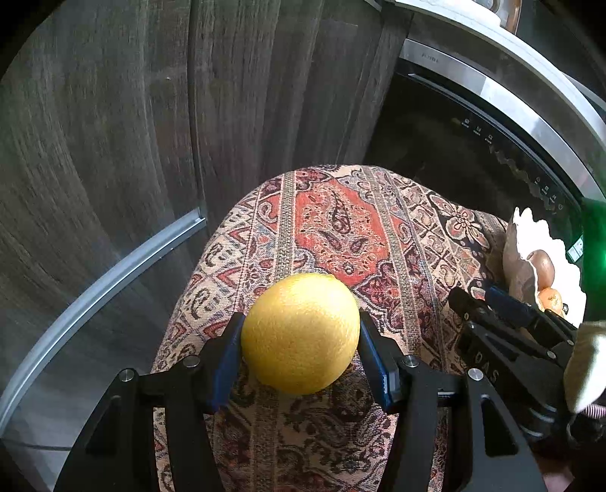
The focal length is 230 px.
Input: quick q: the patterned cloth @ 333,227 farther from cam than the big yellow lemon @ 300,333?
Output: yep
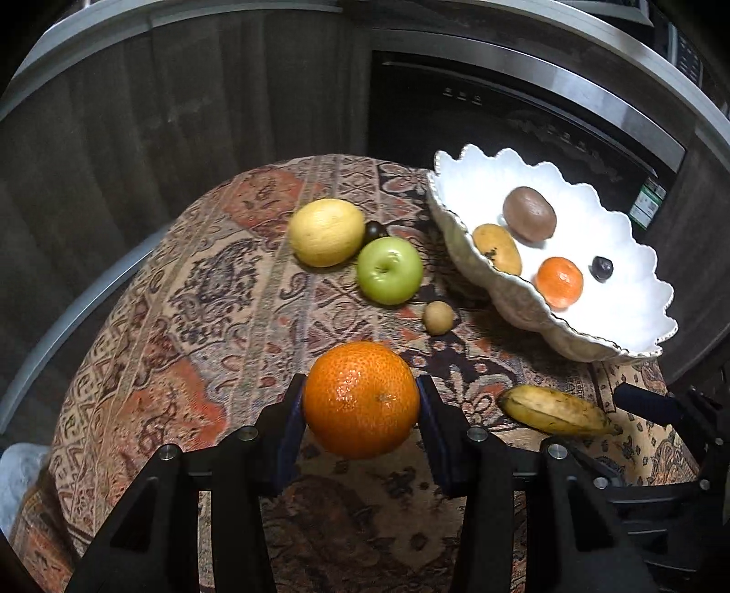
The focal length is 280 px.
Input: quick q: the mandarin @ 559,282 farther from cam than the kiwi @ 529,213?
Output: nope
